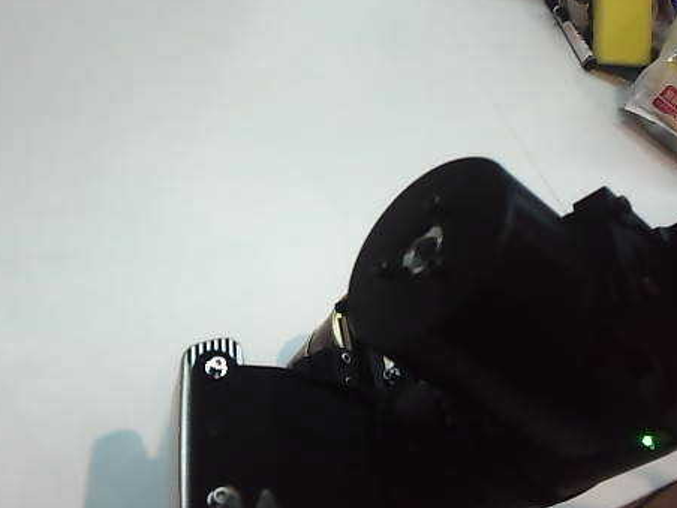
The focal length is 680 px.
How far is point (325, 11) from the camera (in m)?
0.657
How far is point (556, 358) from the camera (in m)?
0.169
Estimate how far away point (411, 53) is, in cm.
68.3
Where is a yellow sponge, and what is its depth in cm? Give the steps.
Location: (622, 3)
Opposite edges: (593, 20), (652, 20)
Size in pixels = 652 − 593 = 59 px
Real size ≈ 7.5 cm
Depth = focal length × real size / size in pixels = 680 × 7.5 / 59 = 86.4 cm
